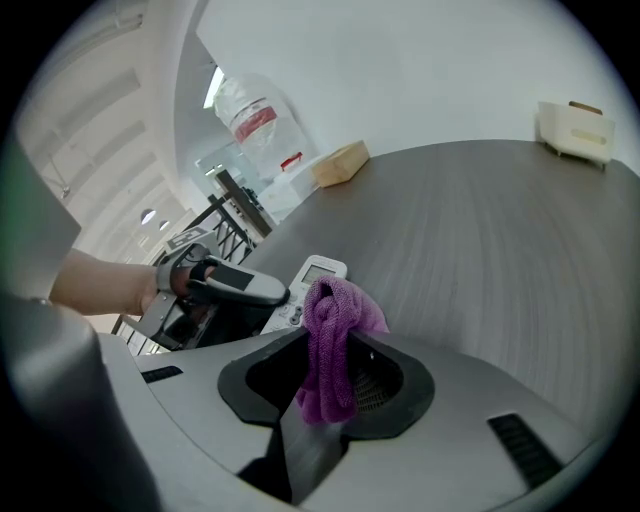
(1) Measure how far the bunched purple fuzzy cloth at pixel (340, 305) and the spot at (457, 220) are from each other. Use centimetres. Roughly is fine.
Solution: 18
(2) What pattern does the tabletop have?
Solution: Fine streaks like wood grain
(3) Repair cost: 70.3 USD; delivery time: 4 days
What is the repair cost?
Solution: The repair cost is 70.3 USD.
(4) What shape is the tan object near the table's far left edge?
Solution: A rectangular block
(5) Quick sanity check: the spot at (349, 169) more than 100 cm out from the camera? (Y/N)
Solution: N
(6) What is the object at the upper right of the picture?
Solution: A cream toaster
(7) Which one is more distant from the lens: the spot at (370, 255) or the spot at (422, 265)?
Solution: spot at (370, 255)
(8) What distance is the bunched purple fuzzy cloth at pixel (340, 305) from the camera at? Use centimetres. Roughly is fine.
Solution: 10
